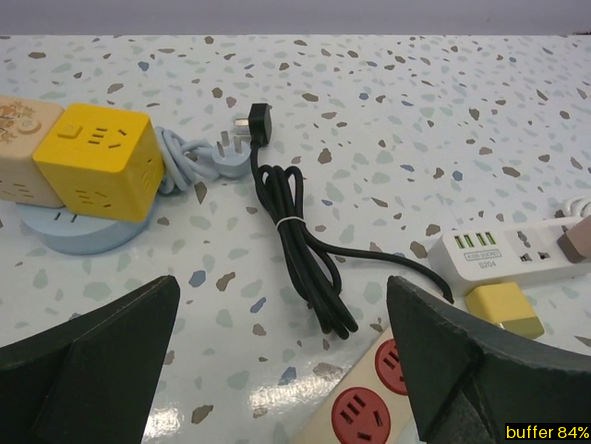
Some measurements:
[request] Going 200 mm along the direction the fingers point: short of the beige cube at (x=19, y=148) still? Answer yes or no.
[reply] No.
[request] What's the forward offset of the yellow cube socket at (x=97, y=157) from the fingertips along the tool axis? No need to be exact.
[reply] 109 mm.
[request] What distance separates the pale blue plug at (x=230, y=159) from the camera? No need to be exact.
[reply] 334 mm.
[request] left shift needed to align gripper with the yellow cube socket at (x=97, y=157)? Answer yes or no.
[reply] Yes.
